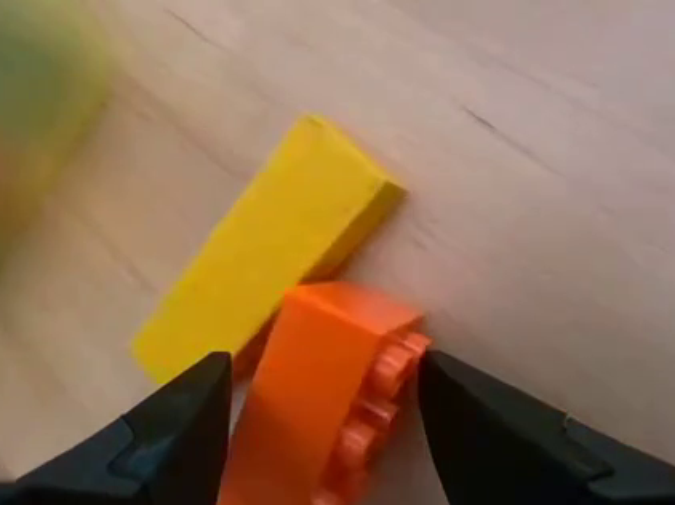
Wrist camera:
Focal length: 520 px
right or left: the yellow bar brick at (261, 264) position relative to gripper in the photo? left
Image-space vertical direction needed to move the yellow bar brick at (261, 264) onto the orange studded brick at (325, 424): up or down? down
